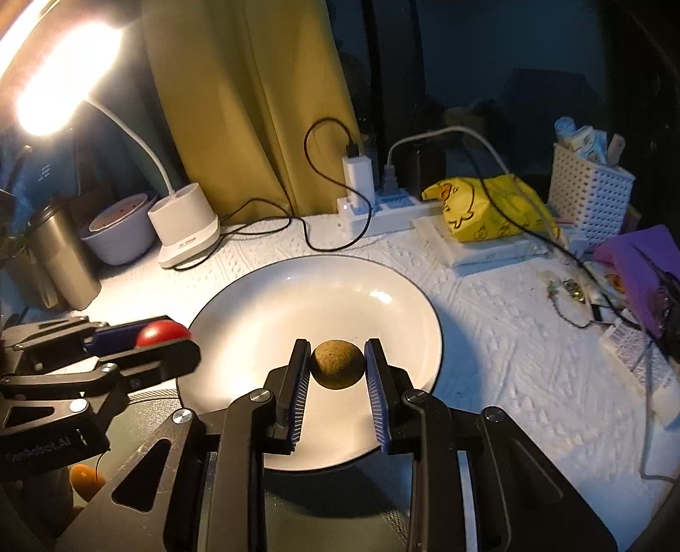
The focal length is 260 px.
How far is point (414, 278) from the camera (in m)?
0.233
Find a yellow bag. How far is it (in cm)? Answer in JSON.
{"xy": [489, 208], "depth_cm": 20.4}
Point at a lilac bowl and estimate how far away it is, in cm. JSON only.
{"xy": [119, 238], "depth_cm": 28.2}
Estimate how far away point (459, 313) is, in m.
0.194
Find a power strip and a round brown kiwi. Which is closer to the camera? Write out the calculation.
Power strip: pixel (378, 209), depth: about 29.8 cm
Round brown kiwi: pixel (337, 363), depth: about 10.8 cm
Depths: 10.8 < 29.8
Answer: round brown kiwi
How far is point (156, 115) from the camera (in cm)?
25.9
